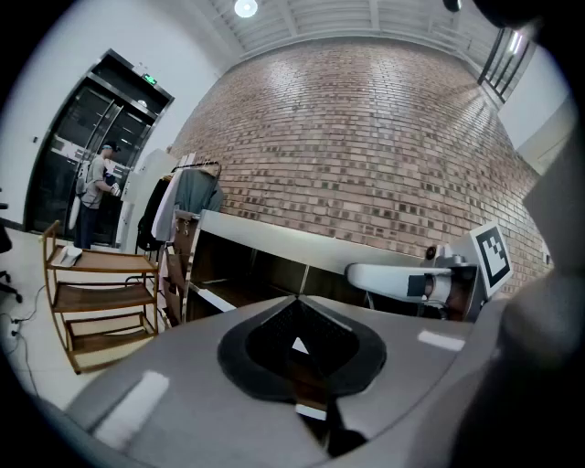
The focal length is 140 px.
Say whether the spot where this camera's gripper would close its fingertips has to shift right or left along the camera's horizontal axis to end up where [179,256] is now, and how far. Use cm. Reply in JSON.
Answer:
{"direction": "left", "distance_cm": 48.6}

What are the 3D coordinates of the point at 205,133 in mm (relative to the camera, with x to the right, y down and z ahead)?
(-1314, -1479, 1618)

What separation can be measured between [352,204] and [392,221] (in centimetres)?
27.6

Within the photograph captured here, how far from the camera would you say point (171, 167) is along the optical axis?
5.557 feet

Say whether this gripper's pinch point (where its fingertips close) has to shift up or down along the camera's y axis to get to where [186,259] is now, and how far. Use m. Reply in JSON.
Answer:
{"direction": "down", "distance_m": 0.066}

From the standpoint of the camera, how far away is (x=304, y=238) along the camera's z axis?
1.161 ft

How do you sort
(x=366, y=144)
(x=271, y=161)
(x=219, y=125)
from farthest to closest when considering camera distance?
(x=219, y=125) > (x=271, y=161) > (x=366, y=144)

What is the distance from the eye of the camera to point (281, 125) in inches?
44.82

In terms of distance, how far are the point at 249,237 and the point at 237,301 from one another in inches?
11.44

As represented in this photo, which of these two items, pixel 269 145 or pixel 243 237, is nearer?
pixel 243 237

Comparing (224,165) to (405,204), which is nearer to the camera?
(405,204)

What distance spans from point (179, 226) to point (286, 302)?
74.1cm

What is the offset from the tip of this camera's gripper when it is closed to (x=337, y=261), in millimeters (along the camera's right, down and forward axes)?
(100, 18, 209)

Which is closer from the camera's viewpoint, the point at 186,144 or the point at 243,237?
the point at 243,237

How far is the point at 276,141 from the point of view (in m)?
1.118

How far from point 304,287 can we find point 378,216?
2.060 ft

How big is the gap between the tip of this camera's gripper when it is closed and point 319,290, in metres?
0.701

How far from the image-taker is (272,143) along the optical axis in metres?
1.127

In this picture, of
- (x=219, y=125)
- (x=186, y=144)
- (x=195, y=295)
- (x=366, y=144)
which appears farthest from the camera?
(x=186, y=144)

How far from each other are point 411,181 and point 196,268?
132.5cm

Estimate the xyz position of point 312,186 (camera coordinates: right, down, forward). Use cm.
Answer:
(13.7, -31.8, 94.2)

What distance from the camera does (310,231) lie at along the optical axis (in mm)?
896

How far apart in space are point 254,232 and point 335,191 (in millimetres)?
686

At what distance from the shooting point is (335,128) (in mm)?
959

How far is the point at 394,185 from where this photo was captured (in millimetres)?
769

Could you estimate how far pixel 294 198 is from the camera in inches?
38.13

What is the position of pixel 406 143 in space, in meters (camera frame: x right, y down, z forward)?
(0.861, -0.669, 0.766)
